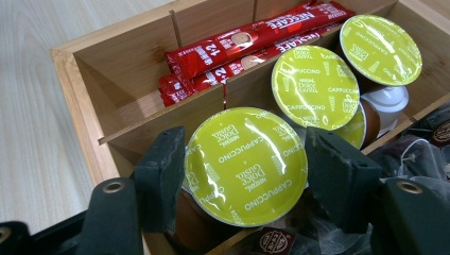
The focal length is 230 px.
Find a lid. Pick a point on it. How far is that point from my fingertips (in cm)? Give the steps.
Where the fingertips would meet: pixel (242, 140), depth ≈ 11.2 cm
Lid: pixel (245, 162), depth ≈ 8.4 cm
Forward = object depth − fingertip depth = 8.4 − 11.2 = -2.8 cm
Right of the fingertips ≈ -0.1 cm
Down from the fingertips ≈ 0.6 cm
Straight-line distance = √(forward² + right² + down²) = √((-2.8)² + (-0.1)² + 0.6²) = 2.9 cm
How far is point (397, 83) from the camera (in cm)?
13.1
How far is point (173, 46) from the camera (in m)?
0.176
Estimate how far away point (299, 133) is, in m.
0.128
